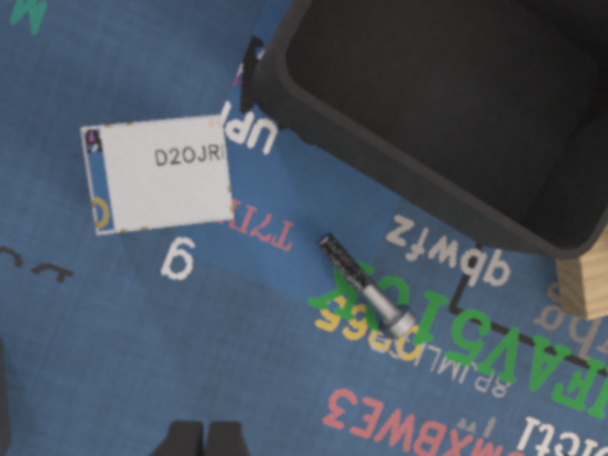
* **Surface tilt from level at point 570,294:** 90°
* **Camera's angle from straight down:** 14°
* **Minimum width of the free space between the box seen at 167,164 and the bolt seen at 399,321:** 4.1 centimeters
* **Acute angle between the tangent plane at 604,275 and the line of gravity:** 90°
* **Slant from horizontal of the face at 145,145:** 0°
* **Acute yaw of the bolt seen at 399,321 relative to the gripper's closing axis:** 46°
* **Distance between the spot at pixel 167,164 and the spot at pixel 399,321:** 11.7 centimeters
